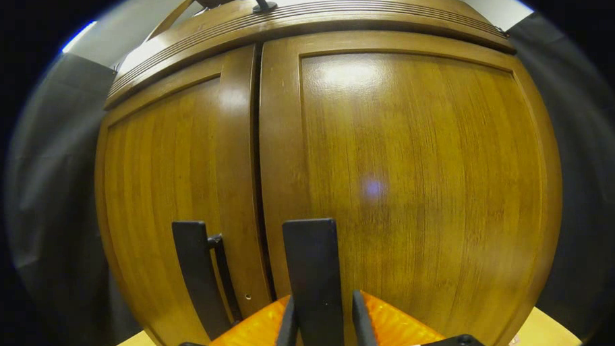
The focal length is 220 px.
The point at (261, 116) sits 6.3 inches from the camera.
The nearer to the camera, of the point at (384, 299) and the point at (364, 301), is the point at (364, 301).
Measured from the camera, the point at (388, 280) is 5.2 inches away.
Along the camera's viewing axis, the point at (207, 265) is 4.8 inches out.
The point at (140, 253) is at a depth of 7.0 inches.
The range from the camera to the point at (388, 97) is 5.7 inches.
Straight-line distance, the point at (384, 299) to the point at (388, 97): 6.9 inches.
